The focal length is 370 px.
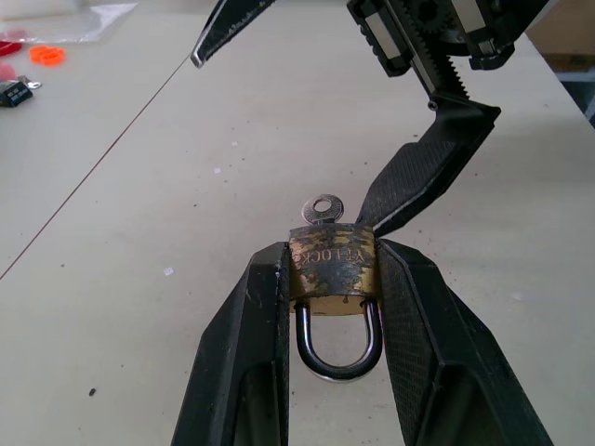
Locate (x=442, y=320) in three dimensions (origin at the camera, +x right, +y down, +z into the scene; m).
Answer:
(0.026, 0.017, 0.064)

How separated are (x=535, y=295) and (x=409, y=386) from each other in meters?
0.150

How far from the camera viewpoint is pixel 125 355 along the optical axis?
0.571 feet

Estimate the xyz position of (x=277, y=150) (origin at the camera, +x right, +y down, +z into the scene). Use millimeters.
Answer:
(-15, -57, 282)

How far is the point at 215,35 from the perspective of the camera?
96 millimetres

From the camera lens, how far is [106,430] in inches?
5.97

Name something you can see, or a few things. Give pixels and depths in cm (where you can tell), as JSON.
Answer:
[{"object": "brass padlock", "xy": [332, 270], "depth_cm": 9.1}, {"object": "key", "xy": [323, 208], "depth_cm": 11.5}, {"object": "silvery shackle", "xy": [336, 346]}]

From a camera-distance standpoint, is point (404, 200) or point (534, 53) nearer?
point (404, 200)

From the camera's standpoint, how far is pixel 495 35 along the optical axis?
0.113 metres

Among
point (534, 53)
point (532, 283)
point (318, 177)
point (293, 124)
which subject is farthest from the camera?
point (534, 53)

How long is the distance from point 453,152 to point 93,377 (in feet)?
0.593

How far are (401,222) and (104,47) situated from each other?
1.579ft

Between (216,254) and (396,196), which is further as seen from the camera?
(216,254)

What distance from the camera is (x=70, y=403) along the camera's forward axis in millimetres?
160

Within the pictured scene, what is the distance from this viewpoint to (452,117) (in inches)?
5.48

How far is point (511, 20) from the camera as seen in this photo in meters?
0.109

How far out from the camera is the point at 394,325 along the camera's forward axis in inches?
3.10

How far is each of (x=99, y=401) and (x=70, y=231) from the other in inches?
4.75
